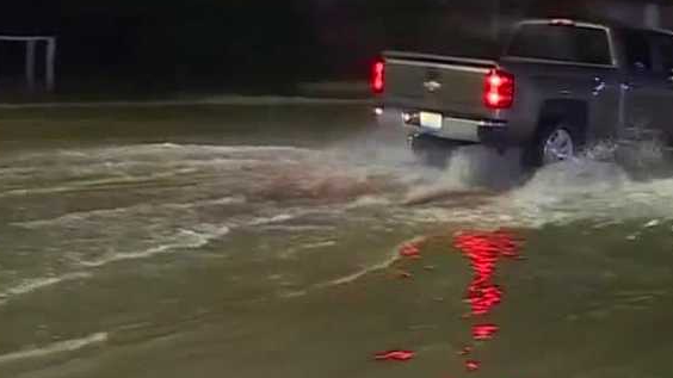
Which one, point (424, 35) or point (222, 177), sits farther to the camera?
point (424, 35)

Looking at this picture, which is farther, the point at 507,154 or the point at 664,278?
the point at 507,154

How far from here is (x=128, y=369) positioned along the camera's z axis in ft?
29.6

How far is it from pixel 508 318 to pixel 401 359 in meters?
1.44

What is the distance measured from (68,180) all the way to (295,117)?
10.9m

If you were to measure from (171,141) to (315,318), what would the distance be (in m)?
11.4

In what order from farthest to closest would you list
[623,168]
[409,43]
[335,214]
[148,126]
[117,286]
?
[409,43] > [148,126] > [623,168] > [335,214] > [117,286]

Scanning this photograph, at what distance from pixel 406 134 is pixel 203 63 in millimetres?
18787

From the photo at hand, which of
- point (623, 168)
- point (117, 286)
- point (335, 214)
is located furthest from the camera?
point (623, 168)

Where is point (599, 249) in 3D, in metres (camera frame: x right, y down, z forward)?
(2.09, 0.48, 13.72)

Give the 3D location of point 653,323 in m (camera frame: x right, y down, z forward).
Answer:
(1.98, 0.84, 10.82)

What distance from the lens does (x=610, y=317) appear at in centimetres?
1096

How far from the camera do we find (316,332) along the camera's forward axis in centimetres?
1020

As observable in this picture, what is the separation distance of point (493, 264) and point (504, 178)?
4934mm

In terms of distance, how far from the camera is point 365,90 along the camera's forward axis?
118ft

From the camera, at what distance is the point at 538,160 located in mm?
17423

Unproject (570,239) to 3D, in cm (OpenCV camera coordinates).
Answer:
(193, 41, 1420)

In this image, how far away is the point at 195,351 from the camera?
376 inches

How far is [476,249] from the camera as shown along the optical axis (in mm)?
13473

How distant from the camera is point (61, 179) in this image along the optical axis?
1693 centimetres

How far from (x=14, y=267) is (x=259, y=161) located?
7.53m

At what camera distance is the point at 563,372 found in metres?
9.33

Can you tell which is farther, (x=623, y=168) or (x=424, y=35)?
(x=424, y=35)
